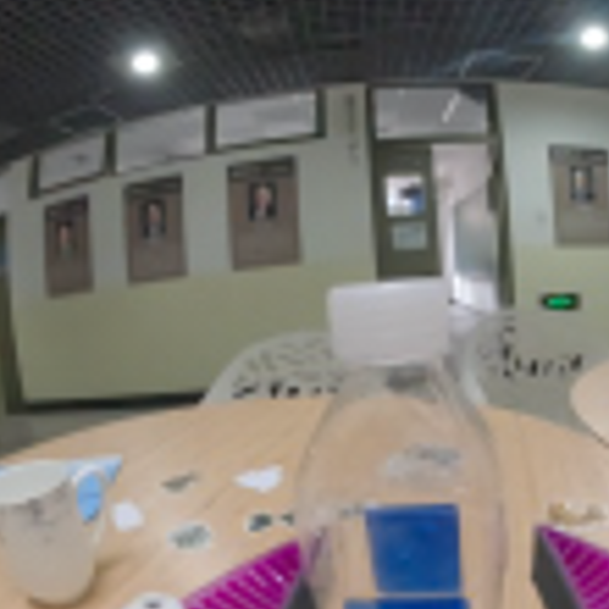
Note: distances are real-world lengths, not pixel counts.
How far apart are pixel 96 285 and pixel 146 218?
78.7 cm

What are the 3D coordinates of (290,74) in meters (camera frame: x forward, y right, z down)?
(3.462, -0.199, -1.765)

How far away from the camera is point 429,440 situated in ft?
0.365

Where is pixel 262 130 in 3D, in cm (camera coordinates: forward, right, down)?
(399.4, -41.9, -148.8)

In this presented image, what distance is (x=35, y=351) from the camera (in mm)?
4445

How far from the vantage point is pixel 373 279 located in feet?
13.083

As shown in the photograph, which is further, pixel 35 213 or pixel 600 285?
pixel 35 213

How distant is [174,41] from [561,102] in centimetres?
321.6

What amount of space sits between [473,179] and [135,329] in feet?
10.681

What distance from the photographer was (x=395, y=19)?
2.598 metres

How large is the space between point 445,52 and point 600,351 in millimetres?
2626

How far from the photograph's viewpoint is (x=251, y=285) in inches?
162.26

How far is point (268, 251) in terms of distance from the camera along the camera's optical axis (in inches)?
160.67

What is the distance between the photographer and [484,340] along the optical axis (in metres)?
1.522

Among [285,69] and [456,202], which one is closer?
[285,69]

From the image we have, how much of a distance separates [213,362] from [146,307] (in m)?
0.802

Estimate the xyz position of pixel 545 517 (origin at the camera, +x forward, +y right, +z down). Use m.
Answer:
(0.328, 0.188, 0.173)

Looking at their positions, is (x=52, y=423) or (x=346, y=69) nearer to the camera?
(x=346, y=69)

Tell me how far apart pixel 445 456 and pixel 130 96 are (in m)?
4.017

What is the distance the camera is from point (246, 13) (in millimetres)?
2441

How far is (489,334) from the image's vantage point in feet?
5.018
